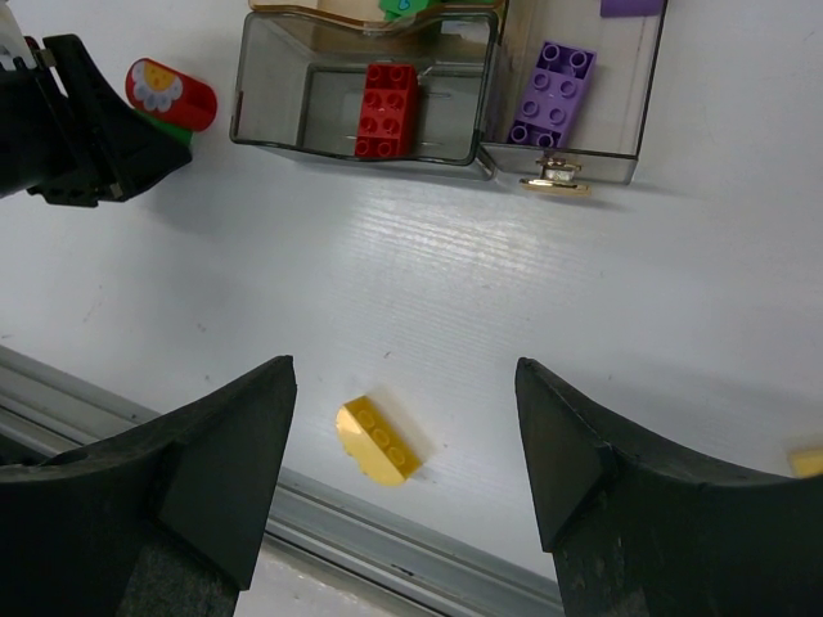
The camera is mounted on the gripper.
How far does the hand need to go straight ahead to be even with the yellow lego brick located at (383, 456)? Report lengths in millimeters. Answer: About 52 mm along the axis.
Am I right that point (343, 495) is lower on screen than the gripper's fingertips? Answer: Yes.
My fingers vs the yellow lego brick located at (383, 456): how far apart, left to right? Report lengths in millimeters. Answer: About 20 mm left.
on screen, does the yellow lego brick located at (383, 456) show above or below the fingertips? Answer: In the camera image, the yellow lego brick located at (383, 456) is below the fingertips.
